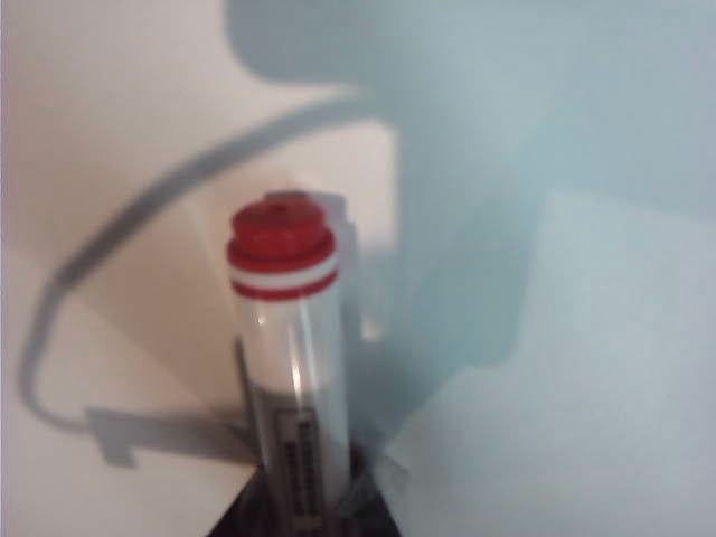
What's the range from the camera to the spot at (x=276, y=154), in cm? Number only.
7.5
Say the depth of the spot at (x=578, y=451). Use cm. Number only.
9.0
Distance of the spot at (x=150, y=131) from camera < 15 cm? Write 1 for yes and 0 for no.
1
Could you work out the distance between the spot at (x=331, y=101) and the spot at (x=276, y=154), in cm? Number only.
1.2
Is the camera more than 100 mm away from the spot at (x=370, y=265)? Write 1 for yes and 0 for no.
0
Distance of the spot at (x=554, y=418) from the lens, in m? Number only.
0.088
